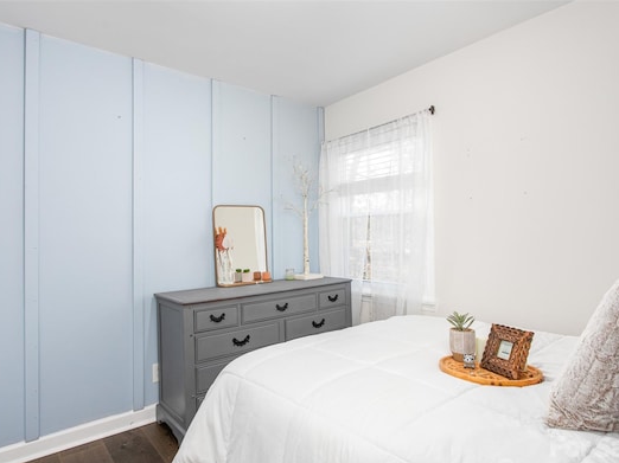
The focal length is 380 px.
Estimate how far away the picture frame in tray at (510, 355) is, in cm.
133.6
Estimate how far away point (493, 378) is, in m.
1.305
